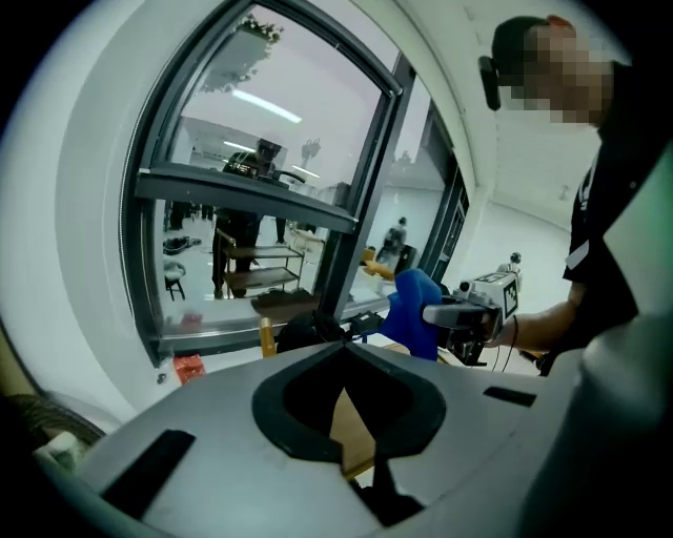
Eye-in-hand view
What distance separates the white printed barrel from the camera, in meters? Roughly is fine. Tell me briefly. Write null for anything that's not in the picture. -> null
distance from camera to the point at <460, 295>, in meters? Roughly is fine. Tell me briefly. -> The point at <460, 295> is at a depth of 0.24 m.
Estimate the distance from the camera to the point at <400, 170>. I need it in meters. Roughly is fine. Use a full sentence. -> The photo places the point at <400, 170> at a depth of 1.02 m.
Pick the farther one: the point at <378, 304> or the blue cloth. Use a full sentence. Write null for anything that's not in the picture. -> Of the point at <378, 304> and the blue cloth, the one sitting further away is the point at <378, 304>.
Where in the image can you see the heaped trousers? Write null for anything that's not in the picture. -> null
